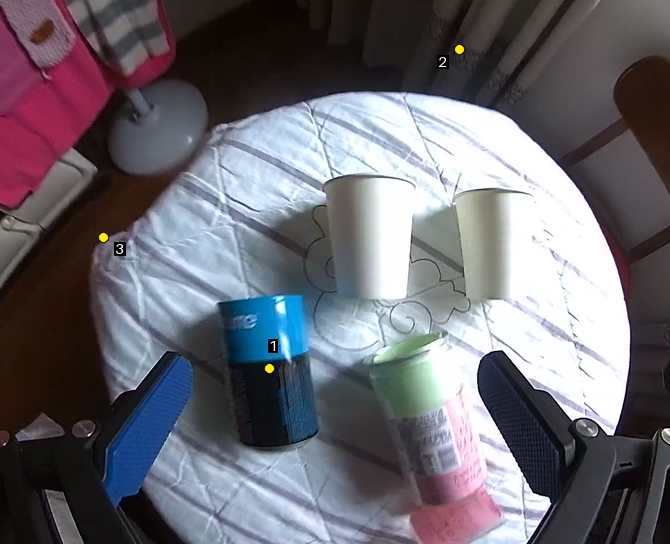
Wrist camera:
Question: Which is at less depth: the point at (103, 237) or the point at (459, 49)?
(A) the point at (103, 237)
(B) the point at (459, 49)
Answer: B

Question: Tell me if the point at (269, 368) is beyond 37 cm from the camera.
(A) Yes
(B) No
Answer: B

